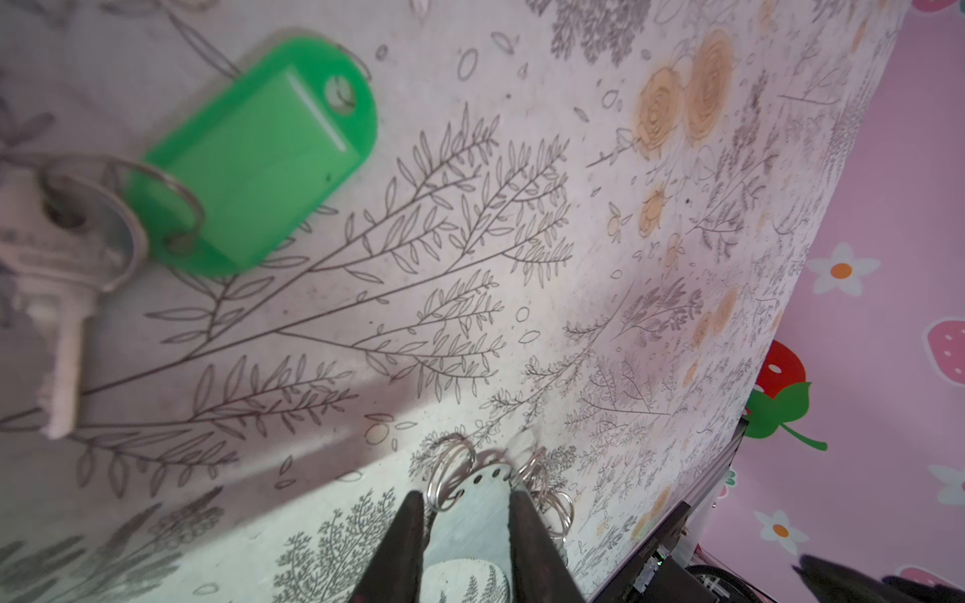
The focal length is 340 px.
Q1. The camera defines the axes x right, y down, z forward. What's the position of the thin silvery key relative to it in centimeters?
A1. (-6.3, -0.8, 5.3)

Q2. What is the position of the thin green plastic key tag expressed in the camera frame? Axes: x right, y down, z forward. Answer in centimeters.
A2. (-3.5, -3.1, 6.2)

